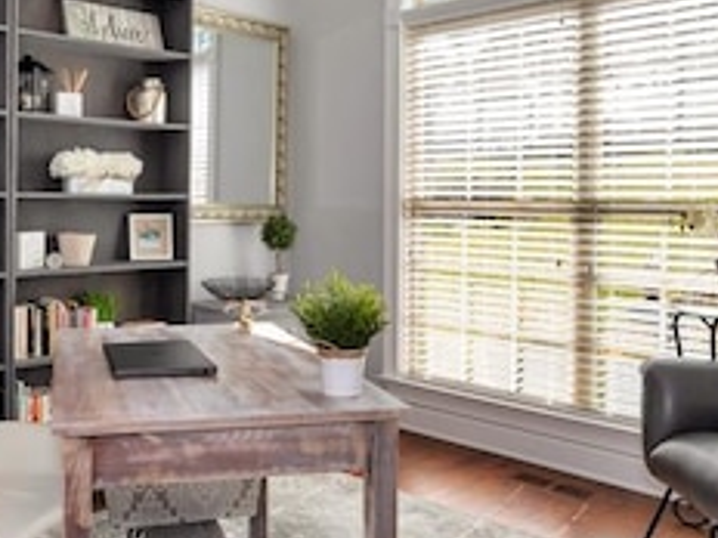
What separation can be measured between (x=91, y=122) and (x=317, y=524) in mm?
1895

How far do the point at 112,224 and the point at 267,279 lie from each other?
0.89m

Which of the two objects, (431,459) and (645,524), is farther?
(431,459)

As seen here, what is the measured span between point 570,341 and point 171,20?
2.35 metres

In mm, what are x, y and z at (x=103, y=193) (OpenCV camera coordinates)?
(-1157, -341, 3583)

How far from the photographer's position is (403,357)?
14.5ft

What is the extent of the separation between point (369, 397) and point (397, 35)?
288 centimetres

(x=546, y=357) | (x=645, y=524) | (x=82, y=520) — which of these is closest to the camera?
(x=82, y=520)

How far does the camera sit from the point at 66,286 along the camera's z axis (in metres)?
3.72

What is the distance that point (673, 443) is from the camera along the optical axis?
2.71 m

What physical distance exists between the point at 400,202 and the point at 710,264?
1.43 m

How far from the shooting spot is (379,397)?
1.75m

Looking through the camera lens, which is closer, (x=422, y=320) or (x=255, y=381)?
(x=255, y=381)

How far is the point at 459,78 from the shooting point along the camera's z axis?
407cm

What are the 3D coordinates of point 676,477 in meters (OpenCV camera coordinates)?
(0.87, 0.58, 2.61)

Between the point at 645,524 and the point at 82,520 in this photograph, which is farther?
the point at 645,524

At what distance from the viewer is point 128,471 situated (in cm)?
150

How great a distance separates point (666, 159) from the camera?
11.5 feet

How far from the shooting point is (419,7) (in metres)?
4.13

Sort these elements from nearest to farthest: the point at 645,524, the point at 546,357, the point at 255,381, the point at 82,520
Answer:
1. the point at 82,520
2. the point at 255,381
3. the point at 645,524
4. the point at 546,357

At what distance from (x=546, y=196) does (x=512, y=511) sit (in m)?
1.36

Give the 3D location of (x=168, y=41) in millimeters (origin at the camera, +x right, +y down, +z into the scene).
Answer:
(-941, -1109, 3894)

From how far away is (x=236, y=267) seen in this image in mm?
4490
